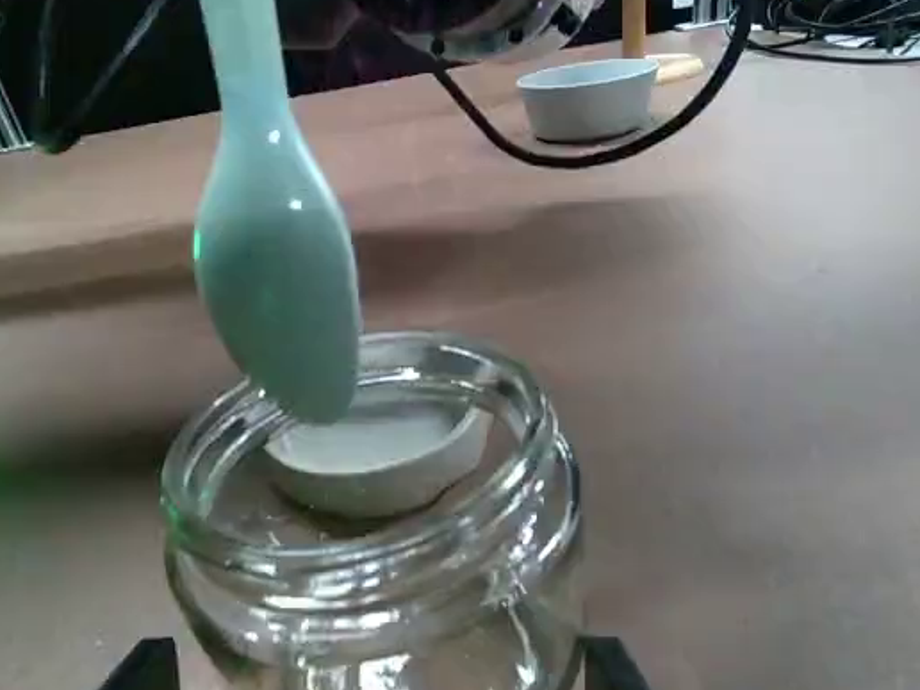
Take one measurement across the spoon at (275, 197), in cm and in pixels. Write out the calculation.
Physical size ~ 3.0 cm
Edge pixels: (199, 204), (332, 192)
Size in the image = sqrt((332 - 199)**2 + (204 - 192)**2) = 134 px
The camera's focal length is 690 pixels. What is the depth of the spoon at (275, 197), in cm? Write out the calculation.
Depth = focal length * physical size / size in the image = 690 * 3.0 / 134 = 15.4 cm
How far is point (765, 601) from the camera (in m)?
0.17
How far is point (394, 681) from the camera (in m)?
0.14
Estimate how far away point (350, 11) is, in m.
0.34
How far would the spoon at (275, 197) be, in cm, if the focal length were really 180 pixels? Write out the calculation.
Depth = focal length * physical size / size in the image = 180 * 3.0 / 134 = 4.0 cm
